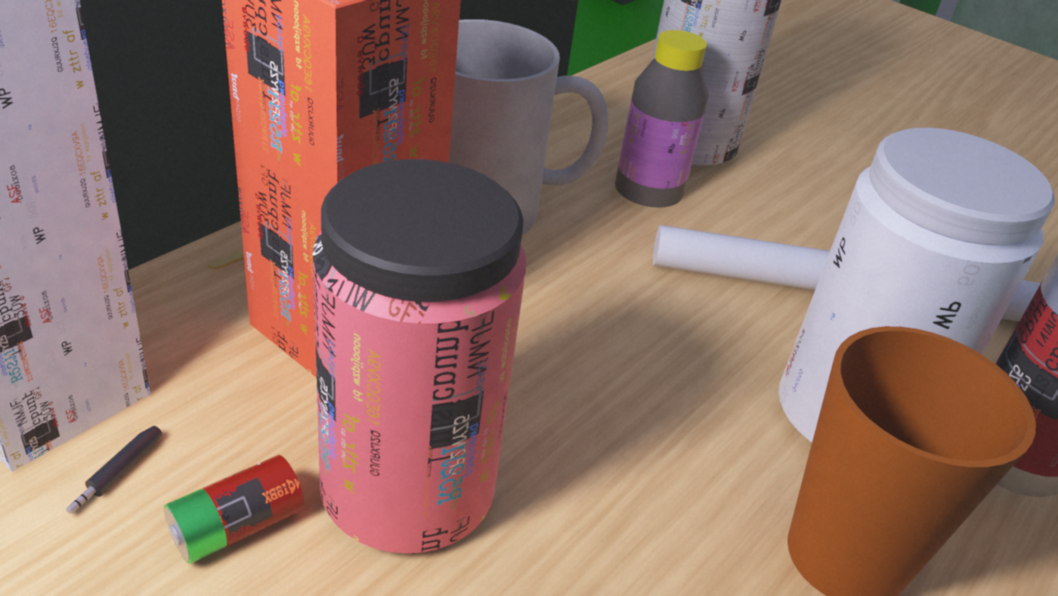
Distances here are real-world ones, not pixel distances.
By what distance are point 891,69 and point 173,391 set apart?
689 mm

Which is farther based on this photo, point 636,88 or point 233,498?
point 636,88

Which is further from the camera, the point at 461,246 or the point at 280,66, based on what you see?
the point at 280,66

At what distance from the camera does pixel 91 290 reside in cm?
40.4

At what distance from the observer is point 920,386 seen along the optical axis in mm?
409

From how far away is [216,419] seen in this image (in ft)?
1.490

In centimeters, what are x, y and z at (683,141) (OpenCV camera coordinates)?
(9.9, -10.0, 61.5)

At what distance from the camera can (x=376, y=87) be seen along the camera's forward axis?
1.272 ft

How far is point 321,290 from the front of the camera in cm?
33.7

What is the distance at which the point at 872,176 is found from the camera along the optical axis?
1.375 feet

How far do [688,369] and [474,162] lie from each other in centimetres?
16.8

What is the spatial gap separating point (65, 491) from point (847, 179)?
546 millimetres

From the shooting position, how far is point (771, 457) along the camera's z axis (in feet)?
1.564

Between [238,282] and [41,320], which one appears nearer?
[41,320]

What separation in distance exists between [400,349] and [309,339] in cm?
15.3

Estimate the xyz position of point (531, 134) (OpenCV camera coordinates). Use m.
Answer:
(0.002, -0.094, 0.553)

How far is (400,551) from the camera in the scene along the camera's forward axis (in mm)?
400
